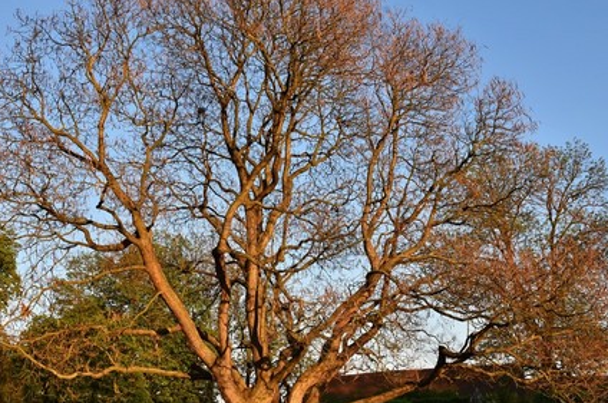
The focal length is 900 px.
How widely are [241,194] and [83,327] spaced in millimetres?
3678

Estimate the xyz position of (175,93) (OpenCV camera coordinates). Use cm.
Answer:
(-246, -207, 1713)

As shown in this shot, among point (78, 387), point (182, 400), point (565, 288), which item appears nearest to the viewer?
point (565, 288)

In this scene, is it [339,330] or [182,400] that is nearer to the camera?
[339,330]

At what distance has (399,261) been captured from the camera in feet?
55.8

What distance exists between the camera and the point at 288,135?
56.4 ft

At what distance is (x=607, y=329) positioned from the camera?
1658cm

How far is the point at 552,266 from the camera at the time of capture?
15.6 metres

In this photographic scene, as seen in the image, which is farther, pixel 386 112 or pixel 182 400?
pixel 182 400

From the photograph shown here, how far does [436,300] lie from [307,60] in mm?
4923

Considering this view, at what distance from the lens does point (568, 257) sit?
16.2 metres

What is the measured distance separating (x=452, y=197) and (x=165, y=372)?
21.1 feet

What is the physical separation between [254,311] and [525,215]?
528 inches

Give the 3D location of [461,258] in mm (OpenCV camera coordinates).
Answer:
(2777, 1014, 15898)

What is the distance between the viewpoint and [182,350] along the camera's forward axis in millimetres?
38852

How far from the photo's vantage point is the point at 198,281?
64.3 feet

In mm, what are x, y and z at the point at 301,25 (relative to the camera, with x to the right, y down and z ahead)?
(-39, -3149, 15949)

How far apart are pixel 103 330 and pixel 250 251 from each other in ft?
9.89

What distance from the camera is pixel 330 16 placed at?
15.9m

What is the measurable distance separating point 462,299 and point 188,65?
6744 mm

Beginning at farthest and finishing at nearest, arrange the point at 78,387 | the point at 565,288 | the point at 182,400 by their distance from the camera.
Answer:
the point at 182,400
the point at 78,387
the point at 565,288

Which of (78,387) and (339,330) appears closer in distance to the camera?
(339,330)

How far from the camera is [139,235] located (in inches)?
642
